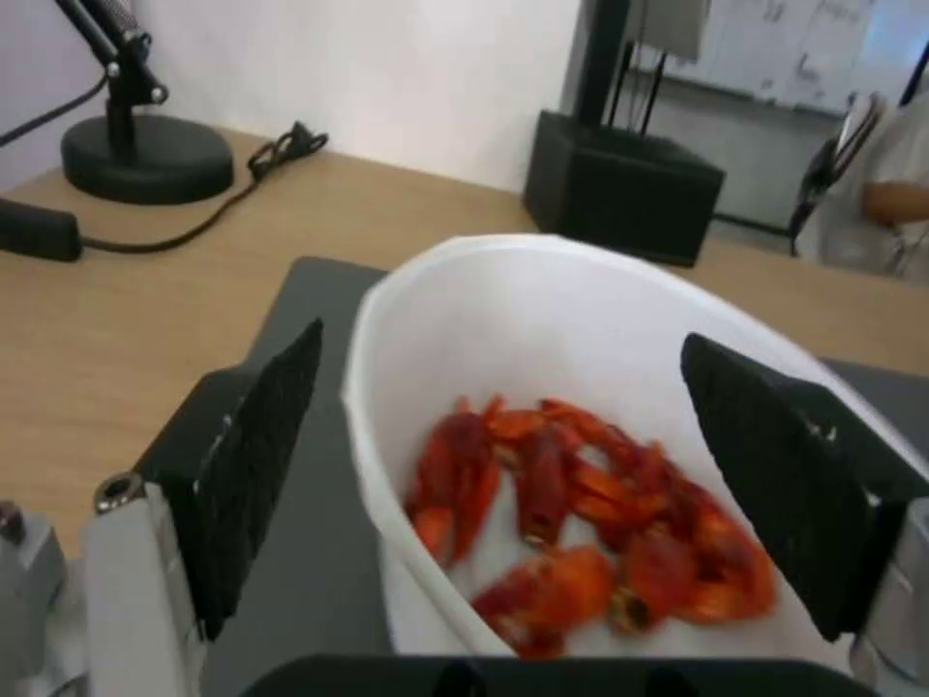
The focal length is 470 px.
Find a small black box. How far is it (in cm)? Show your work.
Position in the image: (608, 187)
Edge pixels: (530, 165), (711, 213)
Span in the image = √((711 − 530)² + (213 − 165)²) = 187 px
Actual span ≈ 22.5 cm
Depth = focal length × actual span / span in the image = 470 × 22.5 / 187 = 56.6 cm
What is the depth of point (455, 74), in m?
0.626
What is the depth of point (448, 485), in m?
0.229
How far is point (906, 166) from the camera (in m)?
1.660
